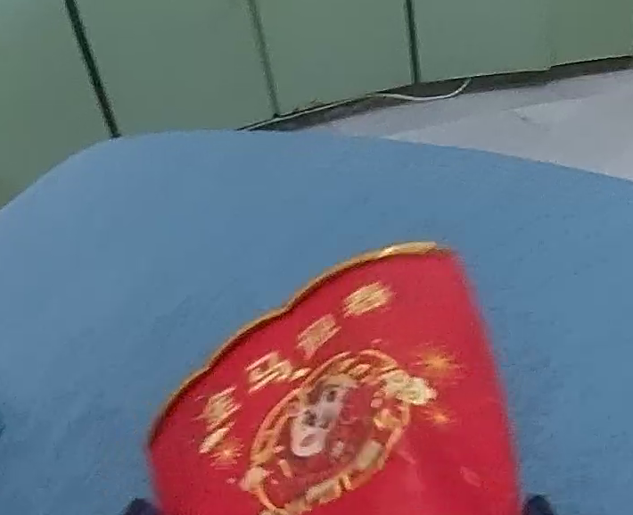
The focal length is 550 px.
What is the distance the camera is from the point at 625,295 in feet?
0.537

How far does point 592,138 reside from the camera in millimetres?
1321

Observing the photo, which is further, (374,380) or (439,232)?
(439,232)

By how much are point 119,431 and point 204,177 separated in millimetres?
159

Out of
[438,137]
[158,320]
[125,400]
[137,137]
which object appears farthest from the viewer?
[438,137]

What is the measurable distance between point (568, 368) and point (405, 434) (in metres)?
0.081

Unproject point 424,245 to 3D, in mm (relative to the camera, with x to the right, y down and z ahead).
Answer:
(27, -3, 134)

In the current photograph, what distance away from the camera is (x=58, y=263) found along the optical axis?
24.9 centimetres

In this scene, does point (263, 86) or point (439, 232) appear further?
point (263, 86)

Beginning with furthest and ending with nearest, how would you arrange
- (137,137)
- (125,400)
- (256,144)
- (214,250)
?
(137,137)
(256,144)
(214,250)
(125,400)

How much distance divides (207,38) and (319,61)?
31.7 centimetres

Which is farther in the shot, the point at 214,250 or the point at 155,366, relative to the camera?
the point at 214,250

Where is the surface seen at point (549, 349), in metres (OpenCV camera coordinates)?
(0.070, 0.026, 0.151)

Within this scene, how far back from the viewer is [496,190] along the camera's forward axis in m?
0.225

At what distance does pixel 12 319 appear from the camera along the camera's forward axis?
0.722 ft

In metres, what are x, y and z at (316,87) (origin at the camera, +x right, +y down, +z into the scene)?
(-0.001, -0.485, 1.506)

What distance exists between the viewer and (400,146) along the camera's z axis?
272 millimetres

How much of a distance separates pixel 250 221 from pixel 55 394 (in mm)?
109

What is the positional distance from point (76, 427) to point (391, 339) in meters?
0.114

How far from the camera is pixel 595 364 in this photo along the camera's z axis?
14.4cm

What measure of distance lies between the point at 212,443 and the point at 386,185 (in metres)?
0.159

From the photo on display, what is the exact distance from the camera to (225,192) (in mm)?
265

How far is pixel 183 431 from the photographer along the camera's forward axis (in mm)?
121
